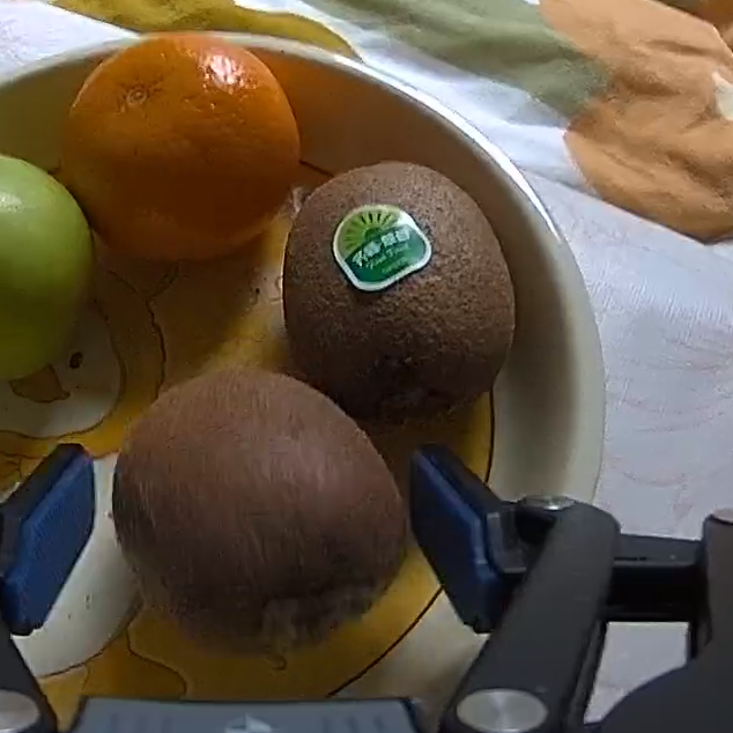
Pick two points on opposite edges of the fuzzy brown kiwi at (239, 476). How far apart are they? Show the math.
Physical size: about 4.6 cm
Edge pixels: (194, 379), (316, 639)
Size in the image = sqrt((316 - 194)^2 + (639 - 379)^2) = 287 px
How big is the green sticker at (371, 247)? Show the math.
Physical size: about 1.8 cm
Edge pixels: (338, 266), (415, 224)
Size in the image = sqrt((415 - 338)^2 + (266 - 224)^2) = 88 px
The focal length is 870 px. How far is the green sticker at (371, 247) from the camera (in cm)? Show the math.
Distance = focal length * physical size / size in the image = 870 * 1.8 / 88 = 17.8 cm
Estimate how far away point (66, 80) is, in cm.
23.7
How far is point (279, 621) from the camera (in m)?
0.122
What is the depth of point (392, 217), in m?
0.178
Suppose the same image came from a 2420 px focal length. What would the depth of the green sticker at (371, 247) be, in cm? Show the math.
Distance = focal length * physical size / size in the image = 2420 * 1.8 / 88 = 49.5 cm
